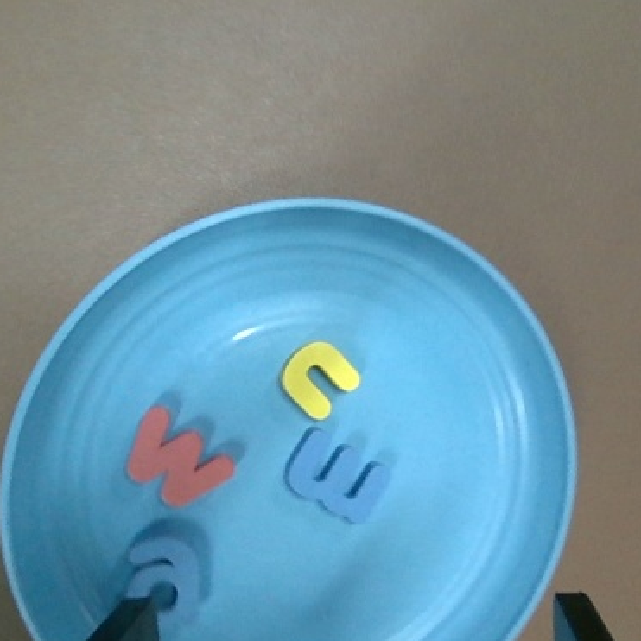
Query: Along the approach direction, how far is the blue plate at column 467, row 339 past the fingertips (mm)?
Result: 97 millimeters
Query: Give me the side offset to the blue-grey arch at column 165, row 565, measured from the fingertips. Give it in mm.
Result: 70 millimeters left
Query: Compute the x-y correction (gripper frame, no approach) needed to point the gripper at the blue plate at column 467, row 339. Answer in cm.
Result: 3.6 centimeters right, 5.7 centimeters up
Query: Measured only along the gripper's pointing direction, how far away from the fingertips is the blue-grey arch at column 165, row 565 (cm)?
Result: 6.3 centimeters
